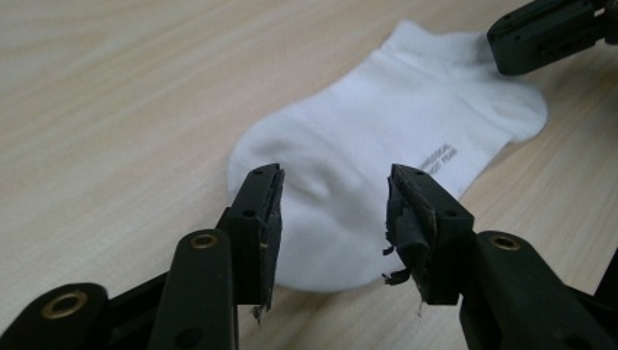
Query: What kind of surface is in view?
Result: Light wood-grain surface
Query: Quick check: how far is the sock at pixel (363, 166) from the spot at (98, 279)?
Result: Around 0.109 metres
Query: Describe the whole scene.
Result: A white sock lies flat on a light wood-grain surface, with some small grey printing on it. Two black gripper fingers with worn, torn edges reach in from the bottom of the view. Another black mechanical part comes in at the upper right, over one end of the sock.
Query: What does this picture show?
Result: It shows a black robot gripper held open over a white sock, with another black mechanical part at the upper right.
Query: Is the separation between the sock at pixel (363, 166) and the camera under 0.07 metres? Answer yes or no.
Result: No
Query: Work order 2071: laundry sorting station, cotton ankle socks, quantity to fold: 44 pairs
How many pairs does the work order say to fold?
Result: The work order says to fold 44 pairs.
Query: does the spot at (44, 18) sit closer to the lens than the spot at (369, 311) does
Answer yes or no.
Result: No
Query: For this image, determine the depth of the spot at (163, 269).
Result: Around 0.112 metres
